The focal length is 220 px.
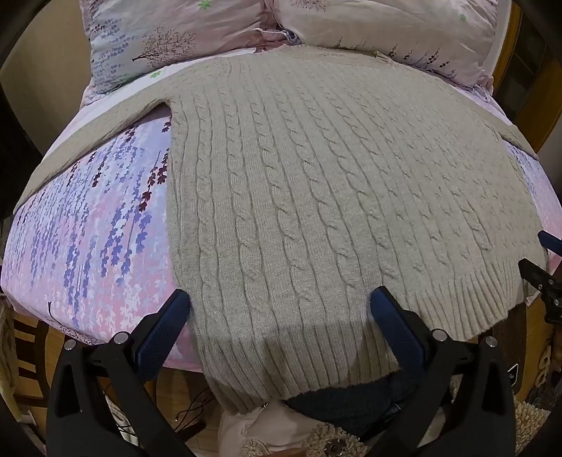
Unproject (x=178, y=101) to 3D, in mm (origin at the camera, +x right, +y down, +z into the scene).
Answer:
(-117, -145, 197)

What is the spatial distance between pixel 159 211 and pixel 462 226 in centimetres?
23.6

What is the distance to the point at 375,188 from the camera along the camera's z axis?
14.3cm

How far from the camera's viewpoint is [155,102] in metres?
0.200

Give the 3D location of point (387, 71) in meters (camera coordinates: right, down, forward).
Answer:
(0.186, -0.274, 0.271)

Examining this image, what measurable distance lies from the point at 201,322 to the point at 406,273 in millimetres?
123

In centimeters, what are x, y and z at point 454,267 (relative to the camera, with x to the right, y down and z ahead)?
(12.1, 2.7, 11.4)

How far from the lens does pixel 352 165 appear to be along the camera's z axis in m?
0.153

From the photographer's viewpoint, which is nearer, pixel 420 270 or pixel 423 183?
pixel 420 270

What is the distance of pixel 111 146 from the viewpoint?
7.53 inches

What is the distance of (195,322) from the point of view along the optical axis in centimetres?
10.3

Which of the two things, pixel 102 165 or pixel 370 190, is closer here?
pixel 370 190

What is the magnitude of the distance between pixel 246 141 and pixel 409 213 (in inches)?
5.35

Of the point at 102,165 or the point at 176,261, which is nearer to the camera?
the point at 176,261

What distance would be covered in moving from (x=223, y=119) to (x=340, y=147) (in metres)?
0.109

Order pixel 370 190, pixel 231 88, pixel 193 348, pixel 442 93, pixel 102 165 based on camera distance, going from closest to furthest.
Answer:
pixel 193 348
pixel 370 190
pixel 102 165
pixel 231 88
pixel 442 93

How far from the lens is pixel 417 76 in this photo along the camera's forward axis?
27.8 cm

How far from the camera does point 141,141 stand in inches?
7.41

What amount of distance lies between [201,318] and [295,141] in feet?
0.472

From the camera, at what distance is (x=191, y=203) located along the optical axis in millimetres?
136

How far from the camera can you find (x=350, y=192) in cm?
14.1

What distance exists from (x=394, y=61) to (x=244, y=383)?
1.738 ft

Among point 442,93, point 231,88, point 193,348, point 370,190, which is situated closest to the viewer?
point 193,348
